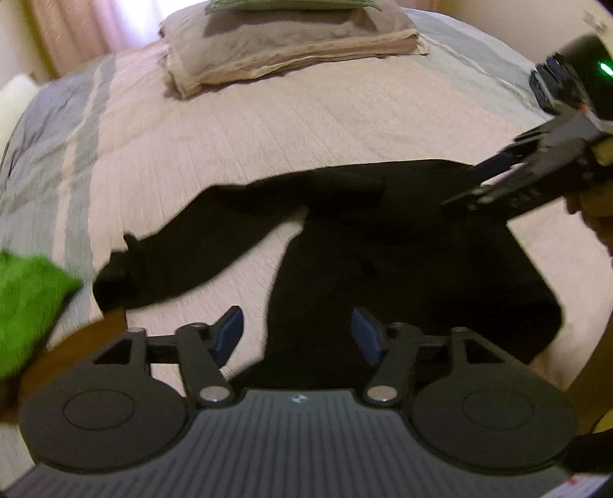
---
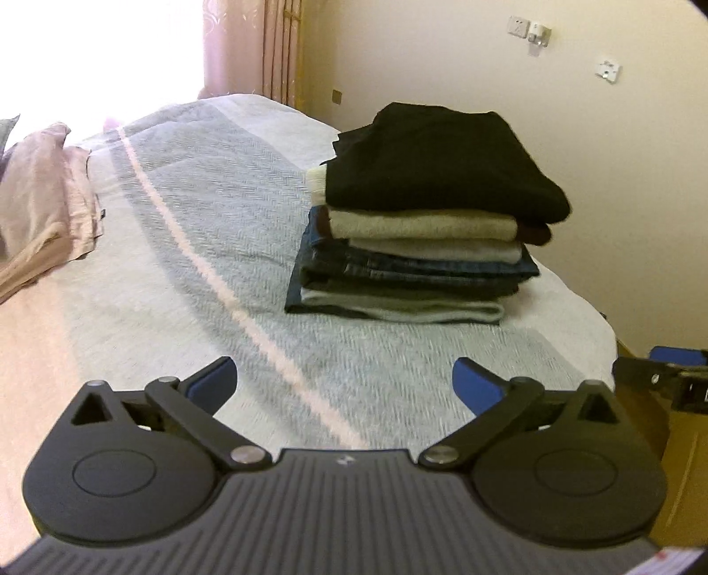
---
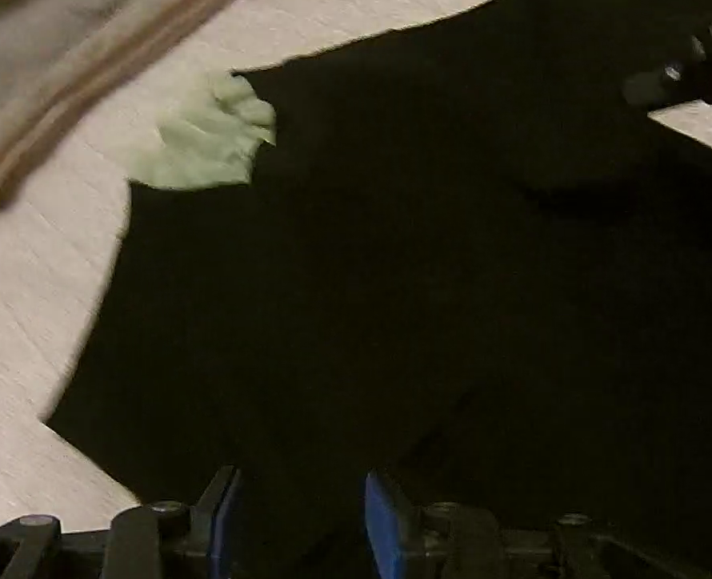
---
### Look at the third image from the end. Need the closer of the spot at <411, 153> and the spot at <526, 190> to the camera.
the spot at <526, 190>

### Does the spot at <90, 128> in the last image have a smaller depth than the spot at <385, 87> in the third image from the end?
yes

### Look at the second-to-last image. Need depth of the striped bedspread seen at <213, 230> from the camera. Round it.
59 cm

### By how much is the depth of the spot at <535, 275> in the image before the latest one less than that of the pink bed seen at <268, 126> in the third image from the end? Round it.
7 cm

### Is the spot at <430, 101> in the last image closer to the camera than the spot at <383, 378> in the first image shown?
no

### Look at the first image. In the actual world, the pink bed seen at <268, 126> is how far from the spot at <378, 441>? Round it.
51 cm

